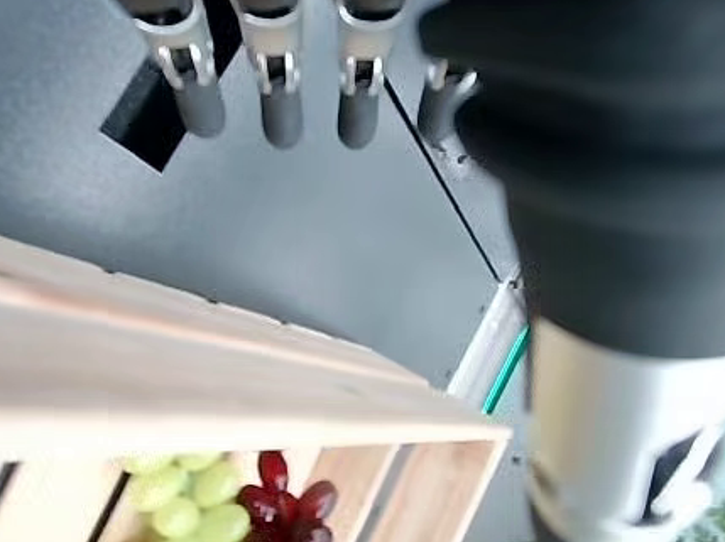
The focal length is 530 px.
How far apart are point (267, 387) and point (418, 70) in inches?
10.56

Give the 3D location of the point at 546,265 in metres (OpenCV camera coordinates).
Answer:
(0.023, -0.001, 0.067)

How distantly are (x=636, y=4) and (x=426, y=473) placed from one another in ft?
1.175

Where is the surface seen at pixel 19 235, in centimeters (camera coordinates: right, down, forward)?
(-12.9, -1.3, 19.4)

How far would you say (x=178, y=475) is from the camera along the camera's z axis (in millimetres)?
245

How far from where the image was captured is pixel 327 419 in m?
0.160

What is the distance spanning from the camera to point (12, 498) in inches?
8.48

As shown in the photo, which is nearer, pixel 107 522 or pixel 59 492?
pixel 59 492

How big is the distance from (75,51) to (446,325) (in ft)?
1.362

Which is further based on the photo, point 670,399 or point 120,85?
point 120,85

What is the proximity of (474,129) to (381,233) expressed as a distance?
323 millimetres

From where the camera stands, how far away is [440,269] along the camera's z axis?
0.484m

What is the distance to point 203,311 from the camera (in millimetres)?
233

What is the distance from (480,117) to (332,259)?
28.9 centimetres

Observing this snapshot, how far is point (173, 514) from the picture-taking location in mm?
241

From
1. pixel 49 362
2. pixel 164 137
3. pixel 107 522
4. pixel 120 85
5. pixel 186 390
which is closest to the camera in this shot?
pixel 49 362

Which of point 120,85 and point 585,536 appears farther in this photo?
point 120,85

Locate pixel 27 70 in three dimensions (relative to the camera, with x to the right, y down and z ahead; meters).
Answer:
(-0.116, -0.070, 0.181)

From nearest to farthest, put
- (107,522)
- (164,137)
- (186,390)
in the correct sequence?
(186,390)
(164,137)
(107,522)

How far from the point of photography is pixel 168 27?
0.118m

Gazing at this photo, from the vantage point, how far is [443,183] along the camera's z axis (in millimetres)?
438

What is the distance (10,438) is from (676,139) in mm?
94

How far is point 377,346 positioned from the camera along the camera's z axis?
0.437 m
